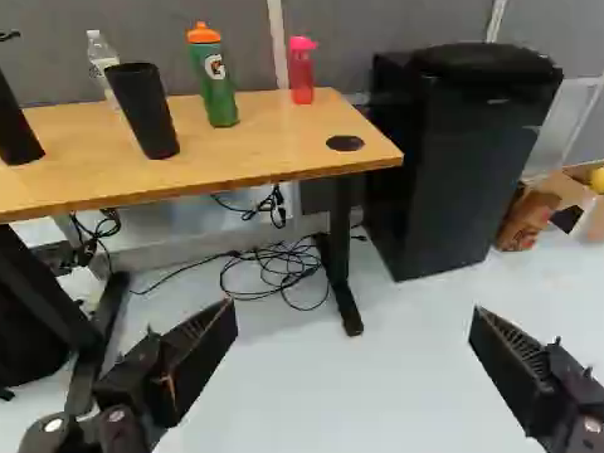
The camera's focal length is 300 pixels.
Work out how far the pink bottle at (301, 72) is from the point at (497, 188). Answer in inches. Reply in plain English. I get 31.6 inches.
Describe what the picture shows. A two-fingered gripper is open in front of a wooden-topped table holding bottles and dark cups, with tangled cables on the floor below and a black cabinet-like appliance to the right.
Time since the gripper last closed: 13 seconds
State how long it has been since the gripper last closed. 13 seconds
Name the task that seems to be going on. Possibly approaching a table to handle bottles or cups
